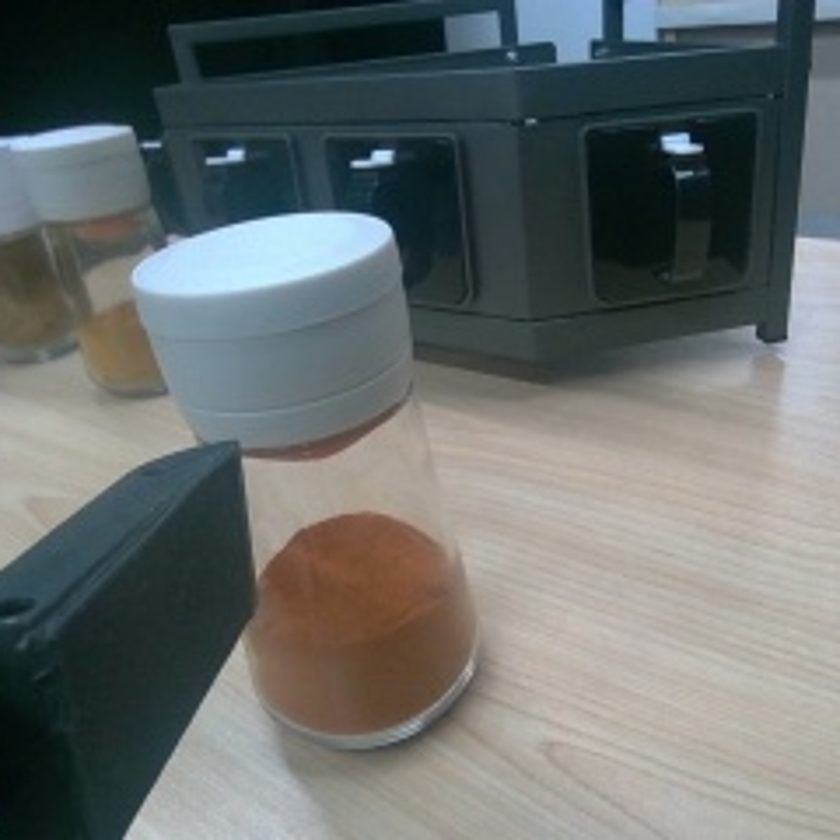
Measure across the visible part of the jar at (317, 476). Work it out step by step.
Actual size: about 15.2 cm
Edges: (253, 220), (384, 743)
Size in the image = sqrt((384 - 253)^2 + (743 - 220)^2) = 539 px
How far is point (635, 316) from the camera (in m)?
0.420
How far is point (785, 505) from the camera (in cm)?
31.7
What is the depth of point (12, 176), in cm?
49.7
